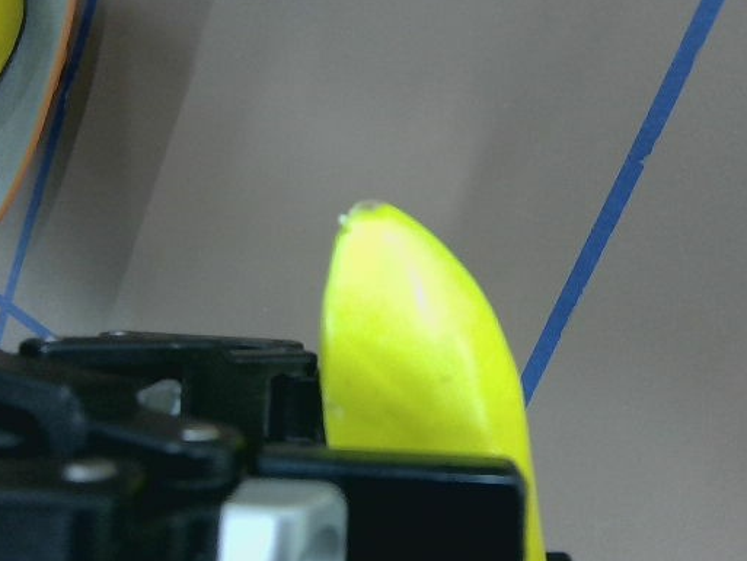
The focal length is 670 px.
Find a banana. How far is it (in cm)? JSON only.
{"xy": [420, 376], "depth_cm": 12.5}
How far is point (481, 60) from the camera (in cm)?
37.5
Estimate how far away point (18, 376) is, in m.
0.105
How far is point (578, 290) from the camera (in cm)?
35.8
